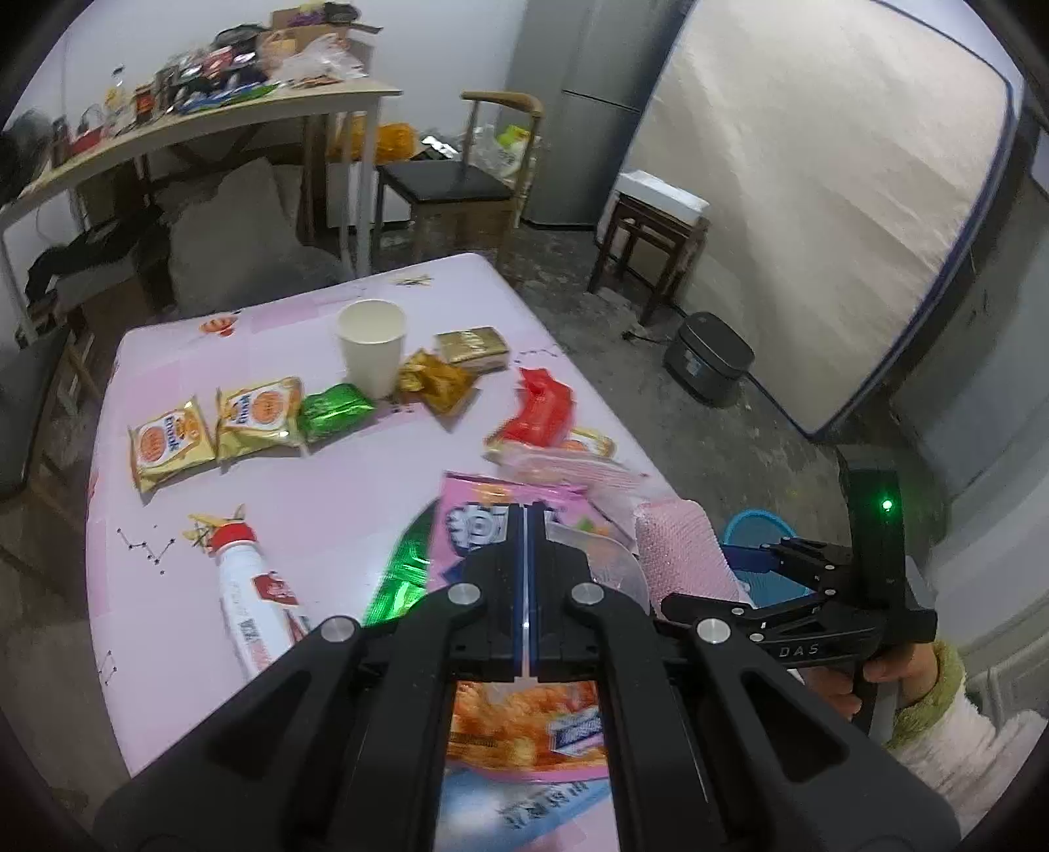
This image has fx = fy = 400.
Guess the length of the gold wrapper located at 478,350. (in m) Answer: 0.076 m
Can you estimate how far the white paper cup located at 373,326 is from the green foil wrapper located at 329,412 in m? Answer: 0.093 m
